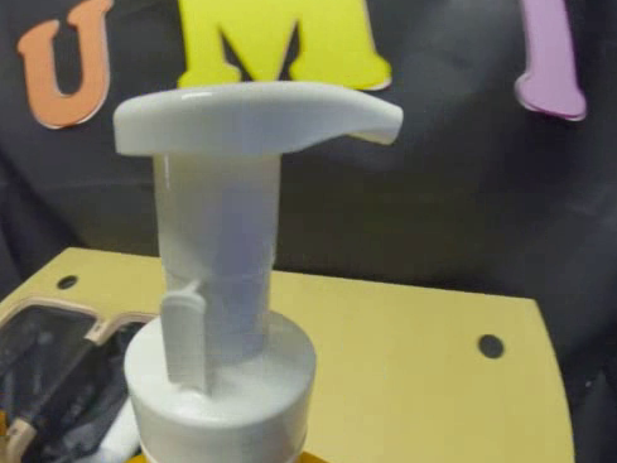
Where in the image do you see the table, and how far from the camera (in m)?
(425, 403), 0.462 m

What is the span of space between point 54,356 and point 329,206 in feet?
1.80

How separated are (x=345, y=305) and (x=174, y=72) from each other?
56.5 cm

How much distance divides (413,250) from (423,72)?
34.2cm

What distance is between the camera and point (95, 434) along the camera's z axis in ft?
1.29

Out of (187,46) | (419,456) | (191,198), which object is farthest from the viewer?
(187,46)

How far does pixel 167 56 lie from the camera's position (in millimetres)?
636

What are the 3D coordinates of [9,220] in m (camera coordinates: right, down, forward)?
(-0.846, -0.061, 0.907)

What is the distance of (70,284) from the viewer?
0.76 metres

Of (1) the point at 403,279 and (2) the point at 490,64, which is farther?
(1) the point at 403,279

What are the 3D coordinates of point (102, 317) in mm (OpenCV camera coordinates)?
(-344, 162, 591)

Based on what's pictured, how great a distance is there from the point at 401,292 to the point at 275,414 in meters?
0.66

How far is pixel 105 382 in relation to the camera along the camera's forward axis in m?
0.48

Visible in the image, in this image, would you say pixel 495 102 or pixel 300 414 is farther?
pixel 495 102

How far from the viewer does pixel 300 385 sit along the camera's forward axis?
0.08 meters

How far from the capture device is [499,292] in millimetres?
692

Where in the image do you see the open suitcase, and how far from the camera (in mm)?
(44, 390), 429 mm

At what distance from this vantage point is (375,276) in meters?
0.74

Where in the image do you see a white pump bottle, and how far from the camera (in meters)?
(223, 377), 0.079 meters

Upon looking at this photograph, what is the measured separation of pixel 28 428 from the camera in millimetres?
365
